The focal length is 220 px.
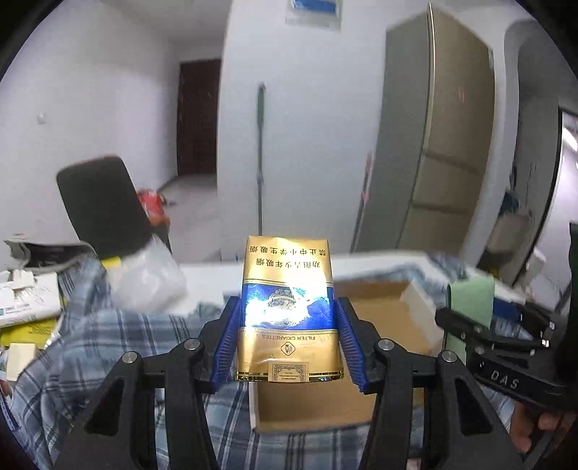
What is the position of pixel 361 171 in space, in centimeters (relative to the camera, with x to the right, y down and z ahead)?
(45.8, -45.7, 130.3)

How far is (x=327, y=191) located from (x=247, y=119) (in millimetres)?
656

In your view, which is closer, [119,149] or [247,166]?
[247,166]

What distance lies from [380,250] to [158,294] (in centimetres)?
121.7

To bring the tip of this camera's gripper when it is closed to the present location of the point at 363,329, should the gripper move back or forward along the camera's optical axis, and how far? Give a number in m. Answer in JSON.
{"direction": "back", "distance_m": 0.043}

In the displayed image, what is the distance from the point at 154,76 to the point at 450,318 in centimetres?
354.8

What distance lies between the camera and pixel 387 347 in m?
0.07

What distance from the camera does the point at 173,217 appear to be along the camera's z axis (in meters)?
2.26

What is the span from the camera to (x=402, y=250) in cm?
104.8

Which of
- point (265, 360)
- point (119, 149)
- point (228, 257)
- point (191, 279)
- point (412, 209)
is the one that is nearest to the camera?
point (265, 360)

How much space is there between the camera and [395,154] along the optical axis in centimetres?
102.9

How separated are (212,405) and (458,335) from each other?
0.23m

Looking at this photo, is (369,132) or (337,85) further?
(369,132)

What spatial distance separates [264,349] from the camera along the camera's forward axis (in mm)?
101

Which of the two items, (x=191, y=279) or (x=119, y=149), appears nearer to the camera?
(x=191, y=279)

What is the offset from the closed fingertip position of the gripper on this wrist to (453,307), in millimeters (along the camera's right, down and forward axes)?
(134, 17, 8)

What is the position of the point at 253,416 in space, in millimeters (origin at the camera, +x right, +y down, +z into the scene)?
(-28, 138, 136)

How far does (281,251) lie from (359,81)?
1.37 meters

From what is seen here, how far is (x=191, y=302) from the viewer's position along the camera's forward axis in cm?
29.9

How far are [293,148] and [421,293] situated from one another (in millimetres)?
1112

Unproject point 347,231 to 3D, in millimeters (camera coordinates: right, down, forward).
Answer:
(411, -88, 1510)

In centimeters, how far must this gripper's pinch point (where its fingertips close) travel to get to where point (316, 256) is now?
3.2

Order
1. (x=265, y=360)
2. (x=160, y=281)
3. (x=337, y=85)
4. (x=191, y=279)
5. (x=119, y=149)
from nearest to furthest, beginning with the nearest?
(x=265, y=360)
(x=160, y=281)
(x=191, y=279)
(x=337, y=85)
(x=119, y=149)

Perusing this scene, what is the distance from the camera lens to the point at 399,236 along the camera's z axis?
41.17 inches

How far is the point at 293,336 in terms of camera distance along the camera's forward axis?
0.345ft

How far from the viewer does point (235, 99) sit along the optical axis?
1007mm

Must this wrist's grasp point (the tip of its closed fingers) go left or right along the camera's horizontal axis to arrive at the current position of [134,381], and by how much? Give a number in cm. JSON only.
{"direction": "left", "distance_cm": 5.1}
